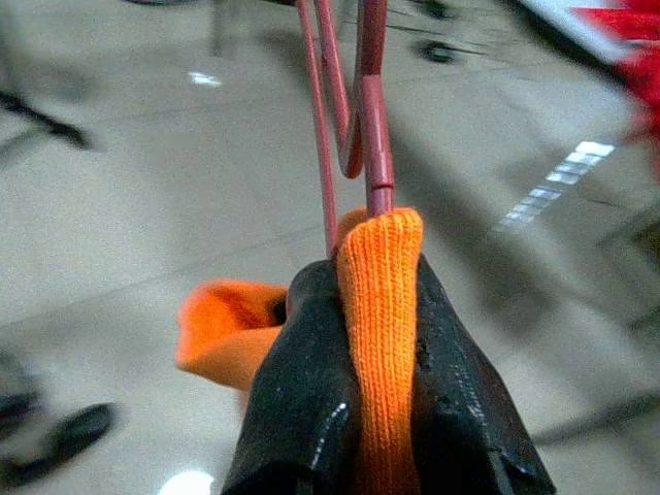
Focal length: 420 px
The distance between the lens and the spot at [169, 277] is ninety-three centimetres.
The depth at the spot at [371, 72] is eight centimetres.
Looking at the spot at [636, 449] and the spot at [457, 333], what sits nearer the lens is the spot at [457, 333].
The camera sees the spot at [405, 357] at a depth of six centimetres.
As far as I can tell, the spot at [306, 319] is seven centimetres from the camera.
